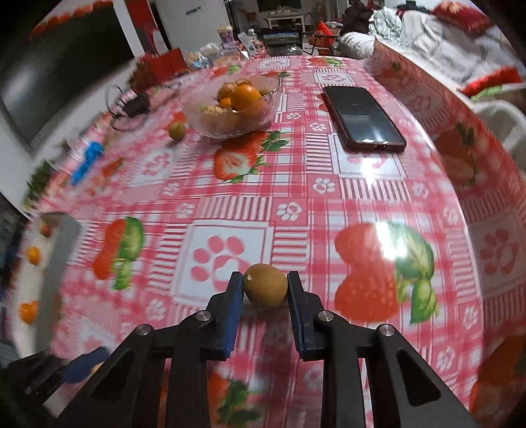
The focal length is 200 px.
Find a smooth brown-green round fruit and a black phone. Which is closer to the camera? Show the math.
Smooth brown-green round fruit: pixel (263, 282), depth ≈ 10.6 cm
Black phone: pixel (364, 125), depth ≈ 19.2 cm
Depths: 10.6 < 19.2
Closer: smooth brown-green round fruit
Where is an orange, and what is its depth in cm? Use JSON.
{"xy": [245, 94], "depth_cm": 17.6}
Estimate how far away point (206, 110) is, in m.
0.193
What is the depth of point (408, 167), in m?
0.164
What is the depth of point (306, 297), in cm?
9.4
